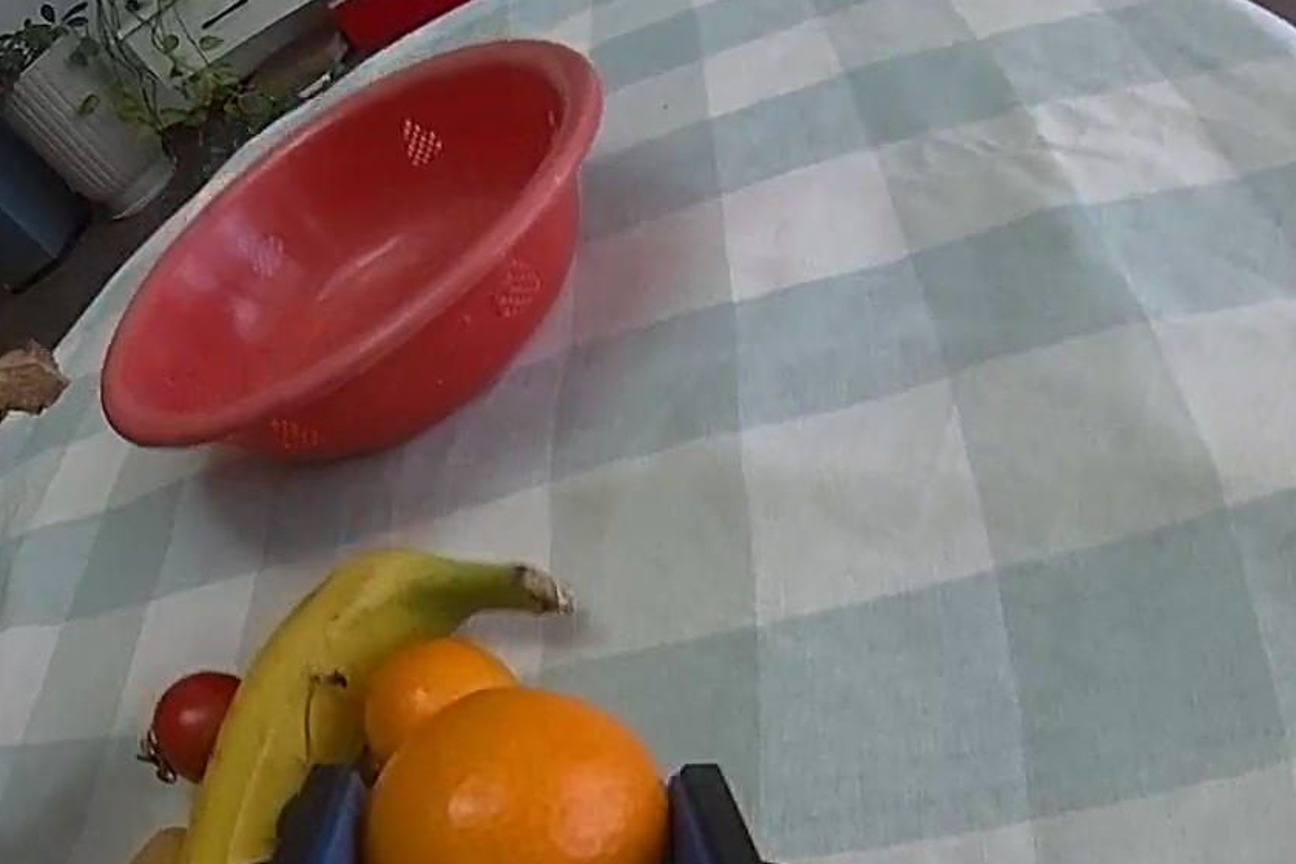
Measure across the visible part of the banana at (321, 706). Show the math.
Real size ≈ 3.5 cm
Edge pixels: (267, 640), (359, 752)
Size in pixels = √((359 - 267)² + (752 - 640)²) = 145 px
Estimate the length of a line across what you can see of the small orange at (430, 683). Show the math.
Real size ≈ 3.1 cm
Edge pixels: (365, 724), (484, 650)
Size in pixels = √((484 - 365)² + (724 - 650)²) = 140 px
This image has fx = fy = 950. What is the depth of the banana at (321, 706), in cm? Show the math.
Depth = focal length · real size / size in pixels = 950 · 3.5 / 145 = 22.9 cm
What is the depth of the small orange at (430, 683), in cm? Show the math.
Depth = focal length · real size / size in pixels = 950 · 3.1 / 140 = 21.0 cm
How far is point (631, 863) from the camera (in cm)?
10.6
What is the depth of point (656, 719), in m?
0.201
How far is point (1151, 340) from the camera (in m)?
0.181
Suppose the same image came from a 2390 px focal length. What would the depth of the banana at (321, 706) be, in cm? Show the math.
Depth = focal length · real size / size in pixels = 2390 · 3.5 / 145 = 57.7 cm
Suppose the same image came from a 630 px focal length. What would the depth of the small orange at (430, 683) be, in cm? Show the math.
Depth = focal length · real size / size in pixels = 630 · 3.1 / 140 = 13.9 cm
